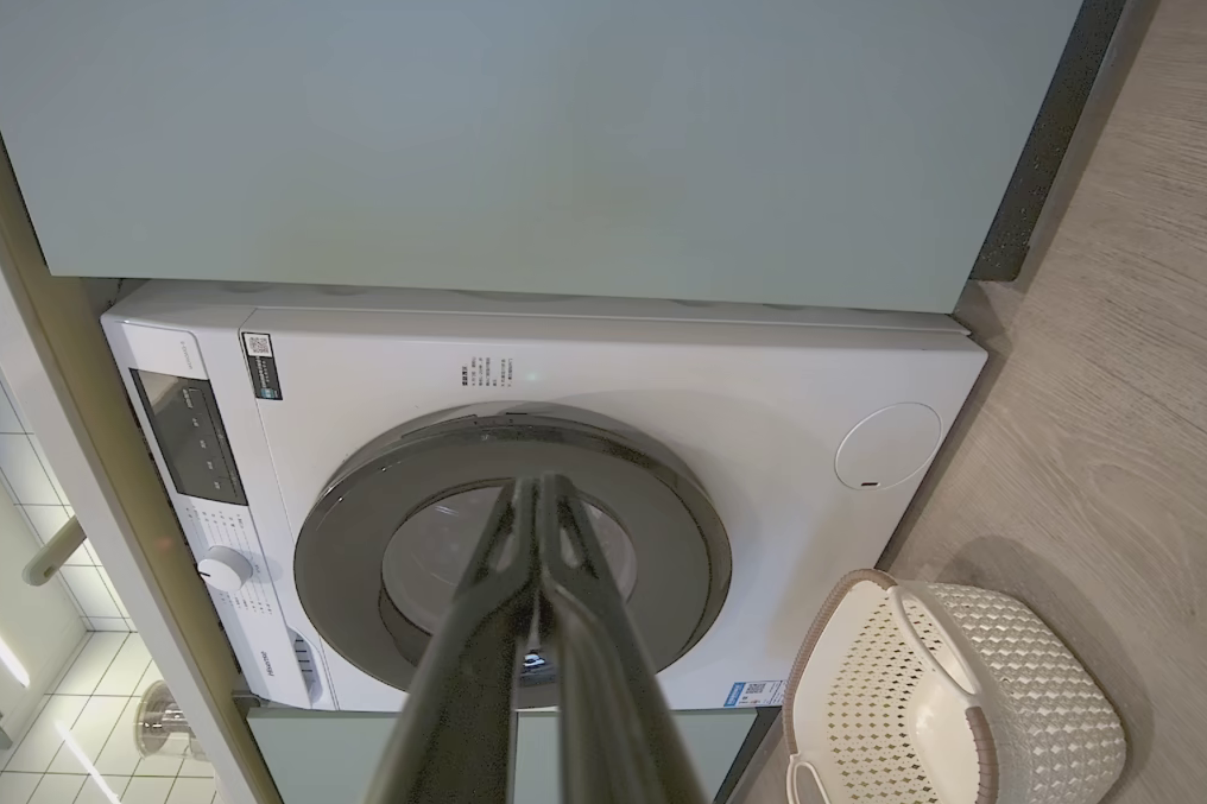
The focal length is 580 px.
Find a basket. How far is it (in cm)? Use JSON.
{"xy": [928, 747], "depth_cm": 63.1}
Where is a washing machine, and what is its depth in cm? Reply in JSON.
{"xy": [347, 406], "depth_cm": 54.4}
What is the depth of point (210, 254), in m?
0.478
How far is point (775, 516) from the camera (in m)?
0.647
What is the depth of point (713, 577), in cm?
64.0
